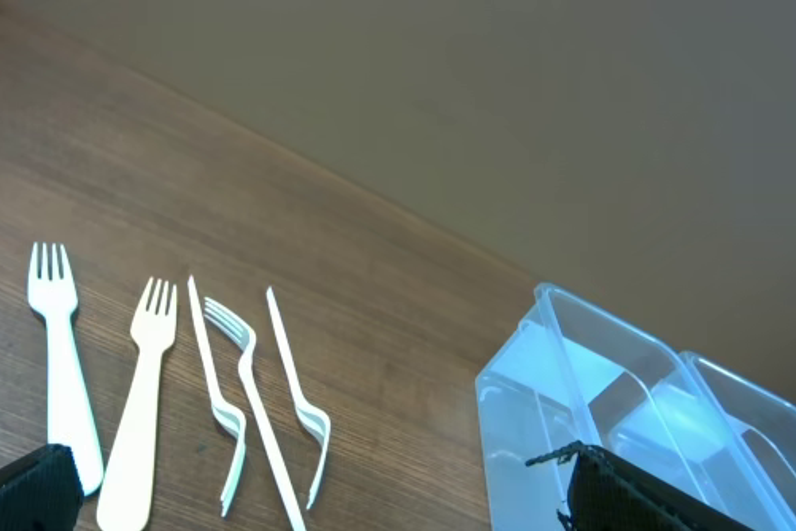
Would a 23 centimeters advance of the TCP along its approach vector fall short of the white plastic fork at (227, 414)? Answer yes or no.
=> No.
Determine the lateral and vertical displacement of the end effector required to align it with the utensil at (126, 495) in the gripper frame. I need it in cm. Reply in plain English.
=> Needs 9.1 centimeters left and 11.5 centimeters down to point at the utensil at (126, 495).
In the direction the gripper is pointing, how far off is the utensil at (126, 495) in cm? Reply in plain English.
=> 9.7 centimeters in the pointing direction.
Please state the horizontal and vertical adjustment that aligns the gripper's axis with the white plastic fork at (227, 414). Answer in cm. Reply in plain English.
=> The sideways and vertical offset from the gripper's axis to the white plastic fork at (227, 414) is 5.5 centimeters left and 11.8 centimeters down.
